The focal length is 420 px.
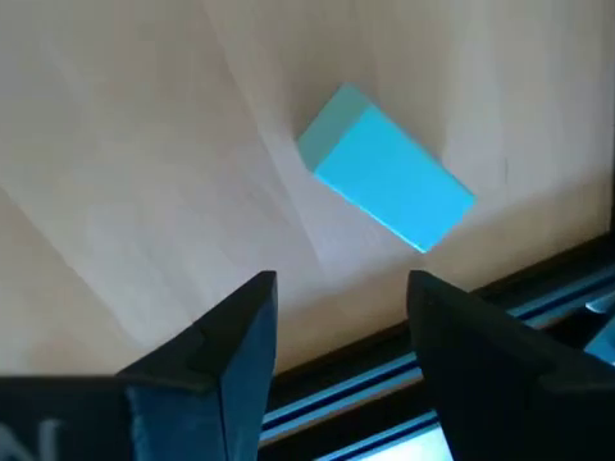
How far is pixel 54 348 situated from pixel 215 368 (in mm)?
167

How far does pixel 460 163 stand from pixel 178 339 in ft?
0.51

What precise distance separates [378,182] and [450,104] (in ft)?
0.18

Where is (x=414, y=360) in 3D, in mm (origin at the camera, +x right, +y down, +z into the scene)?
(58, 70, 225)

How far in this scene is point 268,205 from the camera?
17.6 cm

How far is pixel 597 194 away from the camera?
21.5 centimetres

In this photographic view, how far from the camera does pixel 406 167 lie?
0.477ft

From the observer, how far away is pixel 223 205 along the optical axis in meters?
0.17

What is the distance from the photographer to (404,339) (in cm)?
22.6

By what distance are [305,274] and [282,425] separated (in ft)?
0.28

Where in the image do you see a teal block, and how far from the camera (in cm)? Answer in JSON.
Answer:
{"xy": [386, 169], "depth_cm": 14.4}

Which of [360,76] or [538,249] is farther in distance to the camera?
[538,249]

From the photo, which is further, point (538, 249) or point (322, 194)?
point (538, 249)

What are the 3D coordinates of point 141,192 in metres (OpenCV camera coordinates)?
(-0.065, -0.015, 0.161)

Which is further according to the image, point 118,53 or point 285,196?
point 285,196

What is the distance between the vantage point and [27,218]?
0.510 ft

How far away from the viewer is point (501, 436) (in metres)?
0.07

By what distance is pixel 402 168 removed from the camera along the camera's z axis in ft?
0.48
